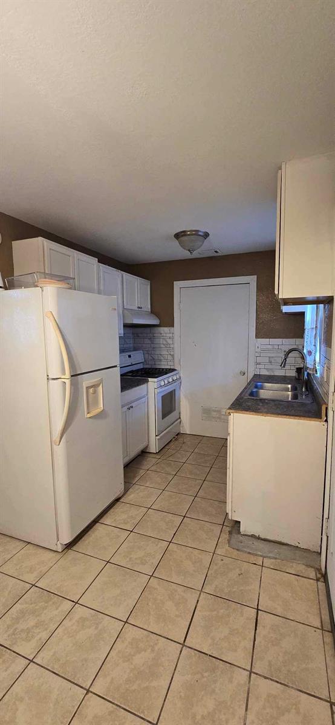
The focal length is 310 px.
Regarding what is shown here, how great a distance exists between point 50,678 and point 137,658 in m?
0.35

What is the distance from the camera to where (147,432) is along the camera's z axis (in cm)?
338

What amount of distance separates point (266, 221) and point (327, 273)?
112 centimetres

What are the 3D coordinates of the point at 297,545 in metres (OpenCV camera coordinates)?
(0.81, 1.14, 1.93)

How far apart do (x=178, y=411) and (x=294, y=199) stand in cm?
286

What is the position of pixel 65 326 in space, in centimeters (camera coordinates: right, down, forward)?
(-60, -21, 183)

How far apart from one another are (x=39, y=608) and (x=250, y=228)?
119 inches

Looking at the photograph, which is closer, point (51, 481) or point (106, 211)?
point (51, 481)

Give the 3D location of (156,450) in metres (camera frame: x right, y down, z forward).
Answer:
(-0.12, 0.96, 3.40)

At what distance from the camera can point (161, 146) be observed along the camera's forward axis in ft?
4.96

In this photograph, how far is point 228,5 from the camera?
2.83 ft

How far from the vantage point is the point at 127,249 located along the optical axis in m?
3.36

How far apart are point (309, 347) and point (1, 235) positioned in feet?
8.84

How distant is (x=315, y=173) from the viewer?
164 cm

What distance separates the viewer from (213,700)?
1167 millimetres

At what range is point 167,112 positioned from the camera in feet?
4.20

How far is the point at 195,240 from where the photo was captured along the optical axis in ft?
9.17

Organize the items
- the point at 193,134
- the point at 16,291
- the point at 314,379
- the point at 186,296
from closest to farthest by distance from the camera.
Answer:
the point at 193,134
the point at 16,291
the point at 314,379
the point at 186,296

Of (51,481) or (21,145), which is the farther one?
(51,481)

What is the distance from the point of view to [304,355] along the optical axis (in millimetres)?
3008

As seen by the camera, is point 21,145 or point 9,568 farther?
point 9,568

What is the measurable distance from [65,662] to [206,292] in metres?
3.41

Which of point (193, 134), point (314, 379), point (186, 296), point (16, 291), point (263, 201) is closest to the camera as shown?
point (193, 134)
